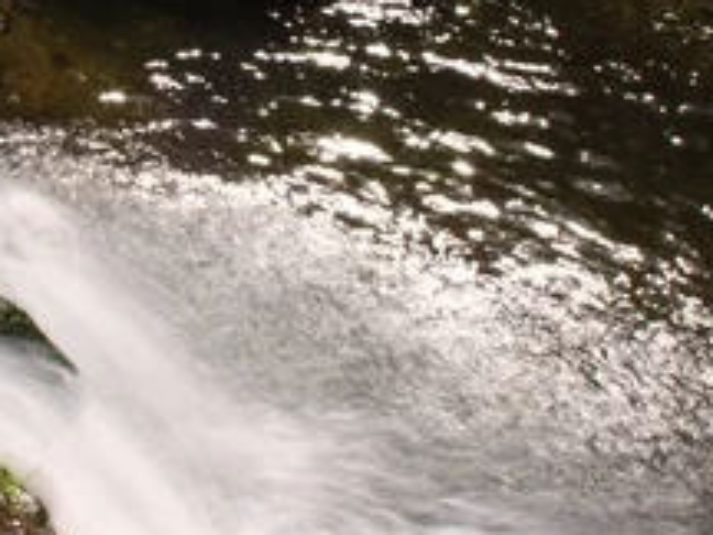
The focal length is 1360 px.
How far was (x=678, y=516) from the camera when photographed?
5227mm

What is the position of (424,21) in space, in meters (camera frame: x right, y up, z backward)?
(0.41, 1.53, -8.47)

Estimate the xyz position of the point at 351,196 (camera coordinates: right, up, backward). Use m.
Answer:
(-0.03, 0.35, -6.63)

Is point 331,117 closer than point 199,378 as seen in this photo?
No

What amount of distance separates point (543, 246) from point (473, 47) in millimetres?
2074

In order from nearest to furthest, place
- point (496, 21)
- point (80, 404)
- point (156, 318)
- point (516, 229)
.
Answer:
point (80, 404), point (156, 318), point (516, 229), point (496, 21)

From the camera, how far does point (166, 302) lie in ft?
18.5

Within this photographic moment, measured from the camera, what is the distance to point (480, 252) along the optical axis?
6.46 meters

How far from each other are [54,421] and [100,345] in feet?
3.00

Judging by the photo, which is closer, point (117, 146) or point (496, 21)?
point (117, 146)

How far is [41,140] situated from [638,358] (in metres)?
2.87

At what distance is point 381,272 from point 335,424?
1.07 m

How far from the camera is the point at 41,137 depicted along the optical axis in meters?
6.38

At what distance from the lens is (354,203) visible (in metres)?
6.58

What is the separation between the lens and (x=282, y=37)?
25.8 feet

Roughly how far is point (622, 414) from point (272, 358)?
1409mm

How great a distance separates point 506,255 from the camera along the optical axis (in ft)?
21.3

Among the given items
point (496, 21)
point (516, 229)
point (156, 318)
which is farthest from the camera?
point (496, 21)

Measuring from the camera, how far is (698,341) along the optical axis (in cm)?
623

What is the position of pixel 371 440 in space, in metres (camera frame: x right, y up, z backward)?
(0.04, -0.64, -5.23)

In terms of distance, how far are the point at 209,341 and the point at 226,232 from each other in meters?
0.79

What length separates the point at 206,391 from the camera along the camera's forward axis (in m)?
5.25

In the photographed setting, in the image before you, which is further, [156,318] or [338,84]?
[338,84]
